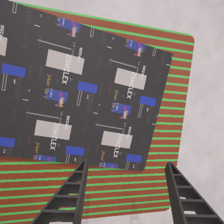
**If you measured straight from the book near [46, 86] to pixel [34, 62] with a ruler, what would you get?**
Around 2.9 cm.

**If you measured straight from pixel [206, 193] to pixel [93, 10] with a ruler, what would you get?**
Around 33.5 cm.

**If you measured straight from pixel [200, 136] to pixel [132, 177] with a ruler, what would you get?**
Around 12.8 cm.

